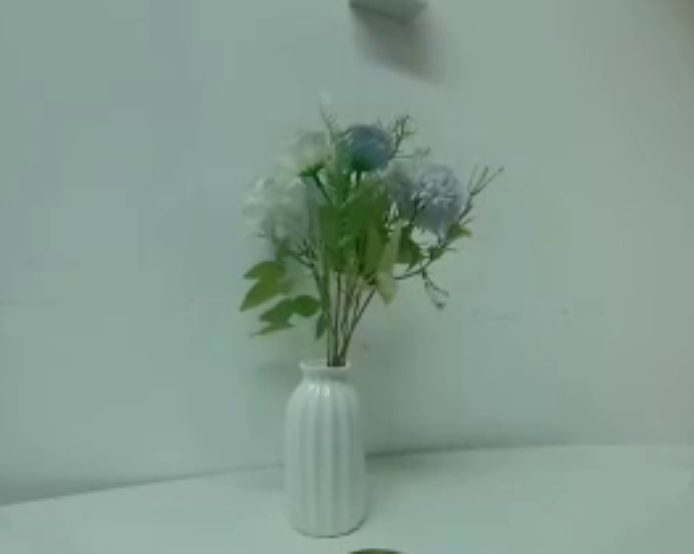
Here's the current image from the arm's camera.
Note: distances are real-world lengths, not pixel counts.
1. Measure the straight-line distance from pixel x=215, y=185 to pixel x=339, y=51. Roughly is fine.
207mm
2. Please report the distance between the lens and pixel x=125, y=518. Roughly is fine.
250mm
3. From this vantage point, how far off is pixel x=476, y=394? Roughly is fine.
466mm
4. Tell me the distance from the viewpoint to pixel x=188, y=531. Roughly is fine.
239mm
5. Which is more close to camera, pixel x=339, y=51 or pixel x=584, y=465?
Pixel x=584, y=465
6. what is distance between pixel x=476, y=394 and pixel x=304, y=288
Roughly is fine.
279mm
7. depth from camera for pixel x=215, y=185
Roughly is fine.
372mm
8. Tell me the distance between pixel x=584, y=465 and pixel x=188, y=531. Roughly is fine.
400mm
